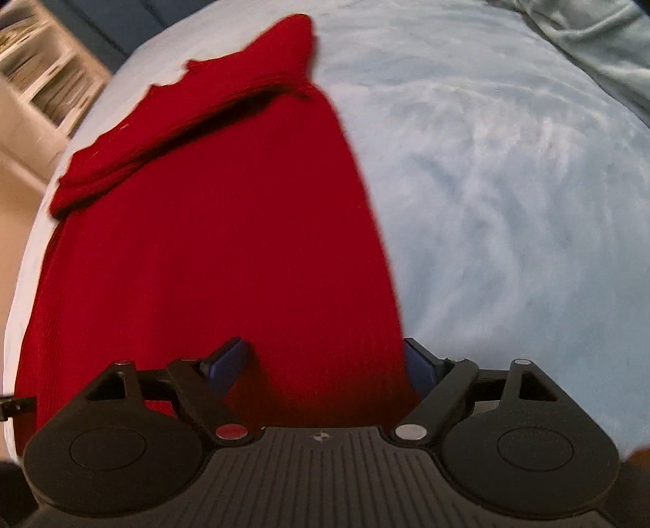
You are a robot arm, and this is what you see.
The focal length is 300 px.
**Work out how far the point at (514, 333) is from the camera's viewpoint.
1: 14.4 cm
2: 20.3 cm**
1: 14.4 cm

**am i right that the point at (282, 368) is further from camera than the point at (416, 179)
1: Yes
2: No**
2: No

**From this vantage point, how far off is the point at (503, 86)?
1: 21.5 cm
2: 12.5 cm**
1: 21.5 cm

